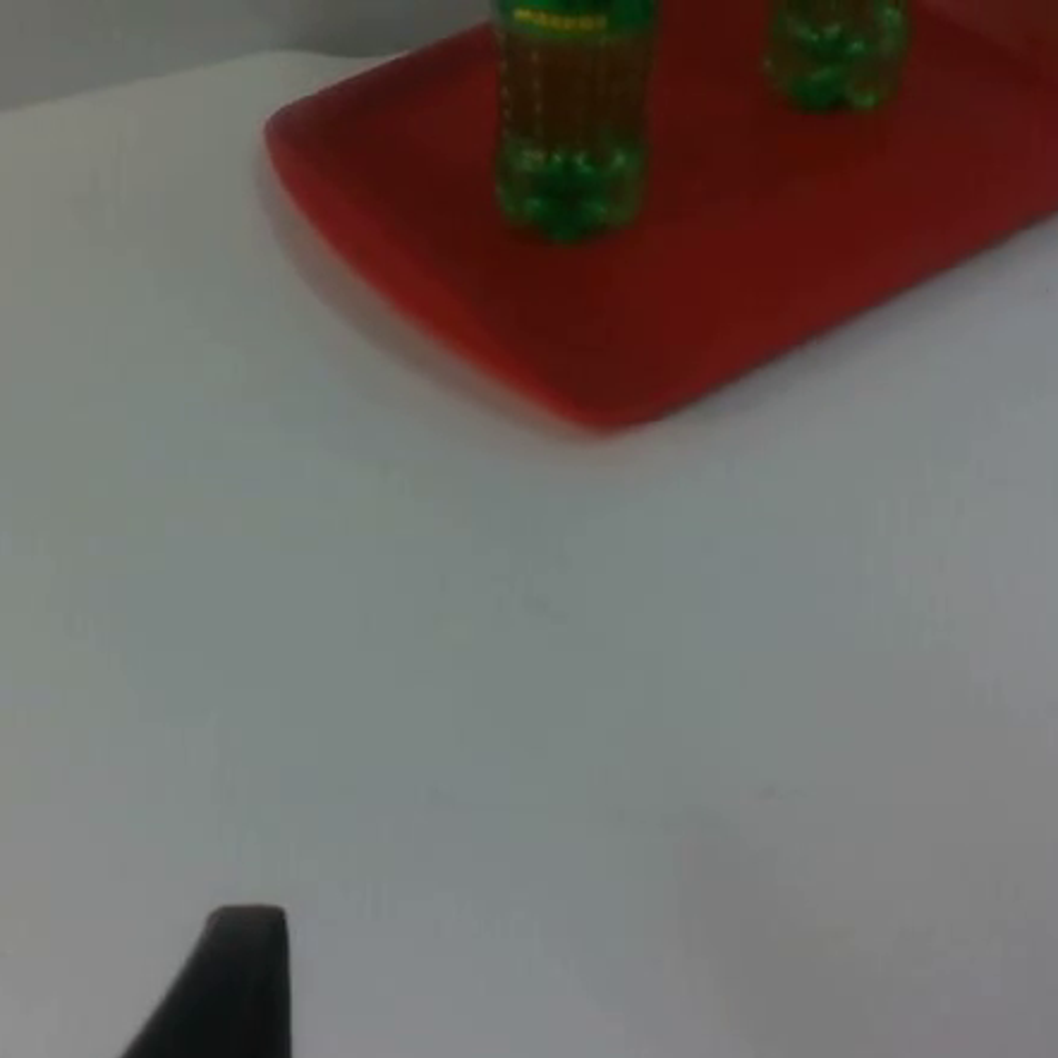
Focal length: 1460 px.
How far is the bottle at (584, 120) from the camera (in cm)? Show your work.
Real size ~ 5.8 cm
Endpoints: (501, 120), (645, 120)
Size in the image = 645 - 501 = 144 px
Distance from the camera = focal length * real size / size in the image = 1460 * 5.8 / 144 = 58.8 cm
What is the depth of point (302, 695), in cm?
48.8
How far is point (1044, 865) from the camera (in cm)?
43.0
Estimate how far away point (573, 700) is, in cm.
47.9
